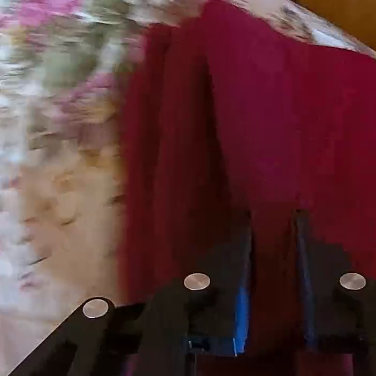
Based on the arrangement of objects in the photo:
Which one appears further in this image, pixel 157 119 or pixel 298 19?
pixel 298 19

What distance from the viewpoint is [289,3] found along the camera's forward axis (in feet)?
1.095

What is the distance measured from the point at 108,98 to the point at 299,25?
230 mm

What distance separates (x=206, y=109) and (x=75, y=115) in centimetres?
8.3

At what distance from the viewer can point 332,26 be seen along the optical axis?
35.2 cm

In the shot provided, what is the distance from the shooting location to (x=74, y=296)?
15.6cm

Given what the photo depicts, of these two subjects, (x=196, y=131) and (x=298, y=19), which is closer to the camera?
(x=196, y=131)

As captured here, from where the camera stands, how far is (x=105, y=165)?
0.622 ft

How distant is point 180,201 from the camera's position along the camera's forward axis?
6.20 inches

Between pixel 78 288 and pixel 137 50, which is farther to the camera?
pixel 137 50

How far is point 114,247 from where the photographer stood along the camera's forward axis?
17.3 centimetres

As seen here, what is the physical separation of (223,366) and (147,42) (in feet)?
0.690

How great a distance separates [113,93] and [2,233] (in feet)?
0.370

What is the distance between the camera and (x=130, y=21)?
0.754ft

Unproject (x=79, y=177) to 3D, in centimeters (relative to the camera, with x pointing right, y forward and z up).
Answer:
(-6.2, 18.1, 0.4)

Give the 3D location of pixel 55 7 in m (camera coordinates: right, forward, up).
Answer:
(-0.109, 0.210, 0.126)

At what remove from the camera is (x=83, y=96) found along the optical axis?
200 millimetres
